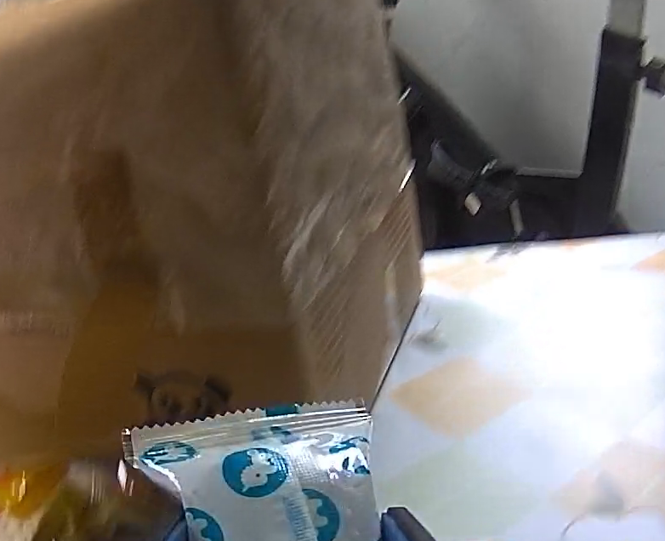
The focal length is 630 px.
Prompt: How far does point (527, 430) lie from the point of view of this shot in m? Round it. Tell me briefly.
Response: Depth: 0.28 metres.

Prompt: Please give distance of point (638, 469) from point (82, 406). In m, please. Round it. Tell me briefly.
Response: About 0.25 metres, straight-line.

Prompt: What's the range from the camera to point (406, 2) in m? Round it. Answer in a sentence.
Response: The camera is 1.44 metres from point (406, 2).

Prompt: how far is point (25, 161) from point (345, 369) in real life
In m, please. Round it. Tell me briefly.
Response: Roughly 0.16 metres.

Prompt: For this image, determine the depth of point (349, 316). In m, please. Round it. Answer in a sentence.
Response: The camera is 0.28 metres from point (349, 316).

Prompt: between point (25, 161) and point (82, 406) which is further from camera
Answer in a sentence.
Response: Point (82, 406) is further.

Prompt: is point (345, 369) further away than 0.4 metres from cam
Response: no

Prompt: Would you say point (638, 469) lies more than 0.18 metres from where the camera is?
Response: yes

